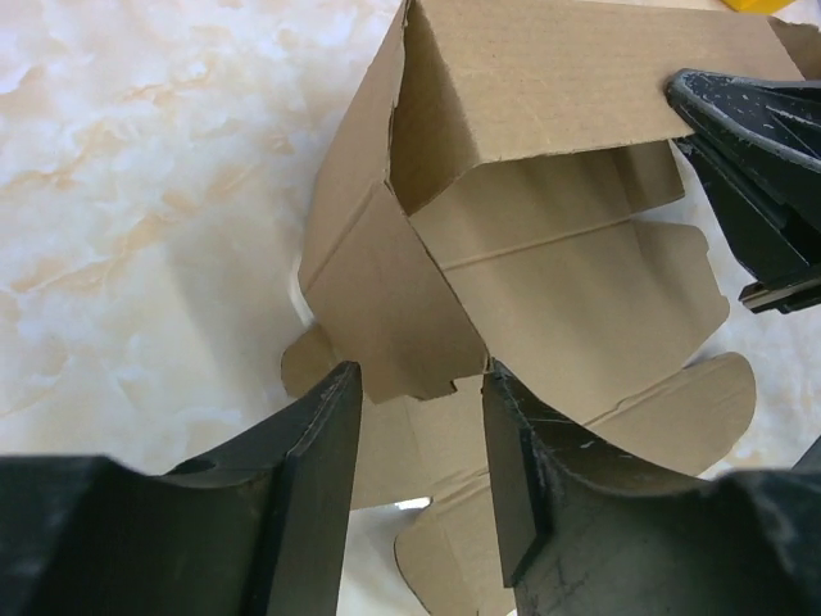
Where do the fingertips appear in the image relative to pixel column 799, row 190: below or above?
Below.
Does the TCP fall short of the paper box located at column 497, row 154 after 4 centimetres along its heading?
No.
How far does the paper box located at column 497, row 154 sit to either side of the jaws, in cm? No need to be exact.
Right: 2 centimetres.
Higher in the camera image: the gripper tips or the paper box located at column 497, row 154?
The paper box located at column 497, row 154.
